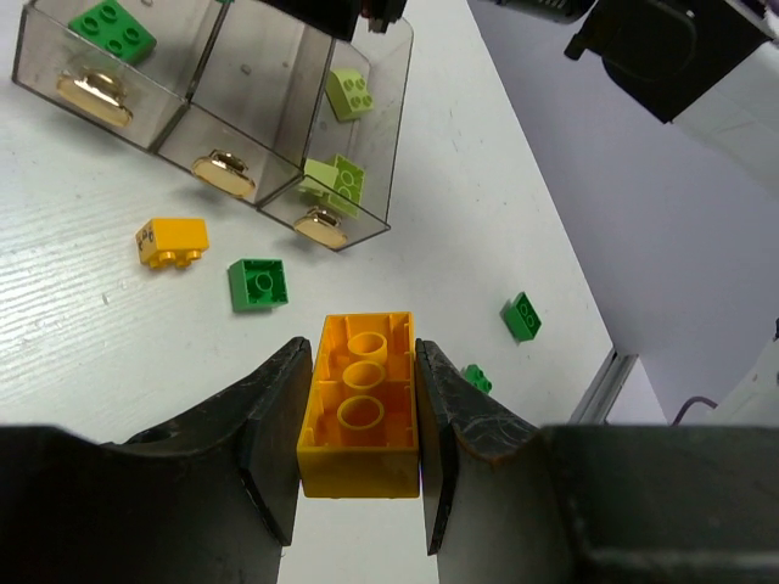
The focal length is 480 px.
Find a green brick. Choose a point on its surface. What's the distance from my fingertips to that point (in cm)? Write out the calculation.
Where the fingertips would meet: at (363, 350), depth ~ 14.9 cm
Green brick: at (258, 286), depth ~ 32.1 cm
Forward = object depth - fingertip depth = 32.1 - 14.9 = 17.2 cm
Right of the fingertips ~ -7.6 cm
Down from the fingertips ~ -2.4 cm
Straight-line distance = sqrt(forward**2 + right**2 + down**2) = sqrt(17.2**2 + (-7.6)**2 + (-2.4)**2) = 19.0 cm
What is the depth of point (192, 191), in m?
0.33
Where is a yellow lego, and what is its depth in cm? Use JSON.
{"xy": [358, 443], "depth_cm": 12.6}
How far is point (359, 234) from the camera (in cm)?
36.9
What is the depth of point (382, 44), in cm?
46.8
